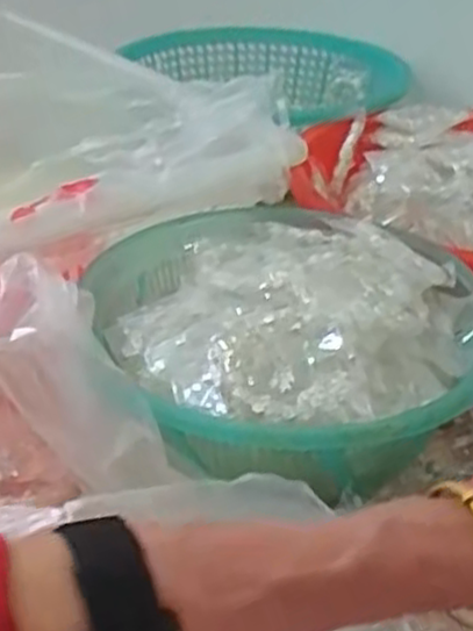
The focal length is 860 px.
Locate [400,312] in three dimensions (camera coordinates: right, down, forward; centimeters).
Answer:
(8.7, -0.2, 45.4)

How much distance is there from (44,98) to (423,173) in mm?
293

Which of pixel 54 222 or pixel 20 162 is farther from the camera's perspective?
pixel 20 162

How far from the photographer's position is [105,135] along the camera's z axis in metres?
0.68

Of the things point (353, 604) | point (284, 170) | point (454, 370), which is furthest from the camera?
point (284, 170)

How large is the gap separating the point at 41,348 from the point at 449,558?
192mm

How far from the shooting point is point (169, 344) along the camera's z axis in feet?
1.44

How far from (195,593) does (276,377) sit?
0.529 feet

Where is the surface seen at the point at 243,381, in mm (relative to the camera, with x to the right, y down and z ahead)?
(3, 32, 419)

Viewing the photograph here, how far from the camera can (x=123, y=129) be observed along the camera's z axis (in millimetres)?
672

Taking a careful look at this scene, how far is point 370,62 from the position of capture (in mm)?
933

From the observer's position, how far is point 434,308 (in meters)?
0.49

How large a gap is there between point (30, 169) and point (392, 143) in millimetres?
303

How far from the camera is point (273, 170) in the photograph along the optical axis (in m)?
0.57

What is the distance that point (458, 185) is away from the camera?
0.64 metres

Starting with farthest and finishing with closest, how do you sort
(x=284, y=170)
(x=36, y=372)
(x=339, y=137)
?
(x=339, y=137) > (x=284, y=170) > (x=36, y=372)

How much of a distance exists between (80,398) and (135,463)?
0.04 meters

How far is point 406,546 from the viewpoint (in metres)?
0.29

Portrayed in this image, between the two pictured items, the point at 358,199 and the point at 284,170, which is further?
the point at 358,199

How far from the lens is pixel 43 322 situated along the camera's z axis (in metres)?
0.38

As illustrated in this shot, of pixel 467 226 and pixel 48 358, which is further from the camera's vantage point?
pixel 467 226

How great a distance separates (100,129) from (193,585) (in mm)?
463

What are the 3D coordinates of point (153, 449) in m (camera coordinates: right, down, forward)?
(-0.036, 0.059, 0.381)
